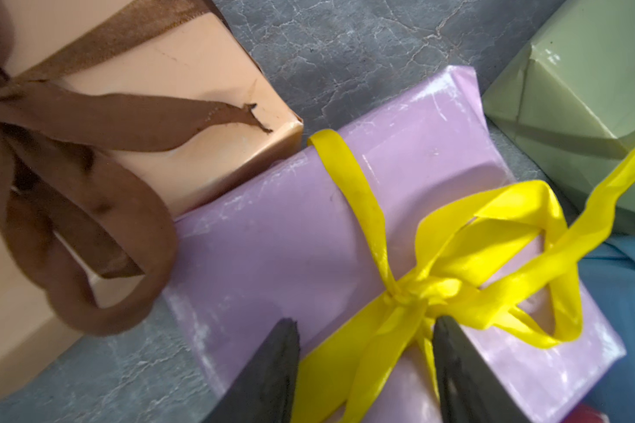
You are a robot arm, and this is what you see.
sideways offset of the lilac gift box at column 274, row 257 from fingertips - 29 mm left
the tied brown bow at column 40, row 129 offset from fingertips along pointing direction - 29 mm
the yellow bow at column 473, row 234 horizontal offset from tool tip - 42 mm right
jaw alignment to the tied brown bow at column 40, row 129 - 106 mm left, 56 mm up
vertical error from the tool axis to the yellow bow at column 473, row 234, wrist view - 19 mm up
